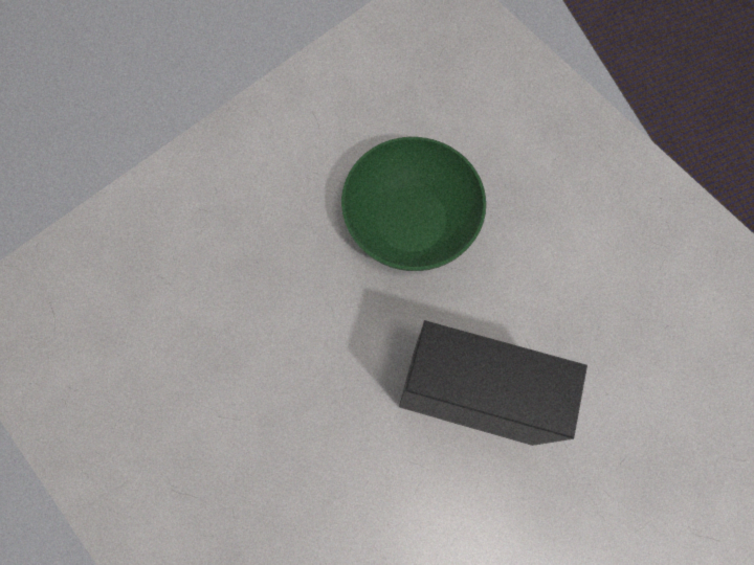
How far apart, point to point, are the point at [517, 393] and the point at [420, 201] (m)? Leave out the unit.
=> 0.159
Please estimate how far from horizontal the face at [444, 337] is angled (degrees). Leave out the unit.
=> 0
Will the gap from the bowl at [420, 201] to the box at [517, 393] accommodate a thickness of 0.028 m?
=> yes
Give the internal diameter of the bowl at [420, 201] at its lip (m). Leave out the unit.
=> 0.084
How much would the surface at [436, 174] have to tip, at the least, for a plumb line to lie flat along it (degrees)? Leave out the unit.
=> 44
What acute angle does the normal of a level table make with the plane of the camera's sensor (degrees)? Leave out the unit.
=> 73
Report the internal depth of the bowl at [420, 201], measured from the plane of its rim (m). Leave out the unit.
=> 0.028
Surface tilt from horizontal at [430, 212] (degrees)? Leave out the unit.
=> 0
